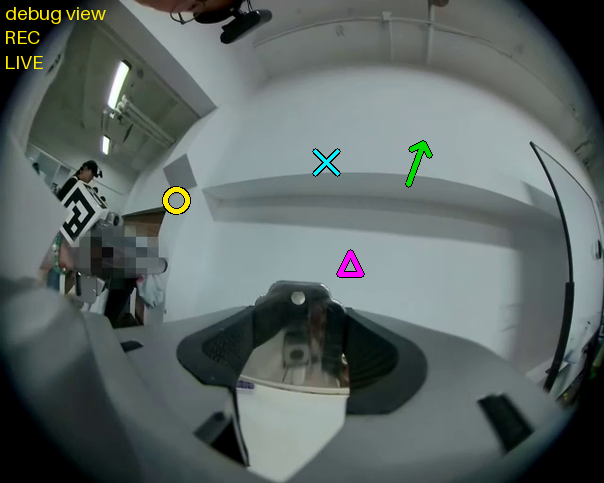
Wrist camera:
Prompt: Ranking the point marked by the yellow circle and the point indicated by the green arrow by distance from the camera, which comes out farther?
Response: the point marked by the yellow circle

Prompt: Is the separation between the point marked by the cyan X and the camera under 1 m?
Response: yes

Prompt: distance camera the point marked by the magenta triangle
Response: 0.52 m

